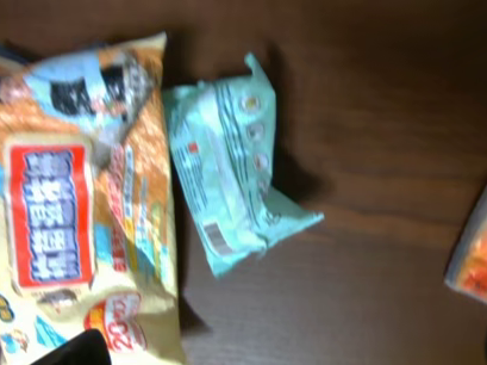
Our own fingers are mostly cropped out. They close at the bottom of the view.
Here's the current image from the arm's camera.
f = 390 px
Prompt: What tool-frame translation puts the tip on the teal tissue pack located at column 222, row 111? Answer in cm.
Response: The displacement from the fingertips to the teal tissue pack in the end-effector frame is 3.8 centimeters to the left, 3.2 centimeters up and 15.5 centimeters forward.

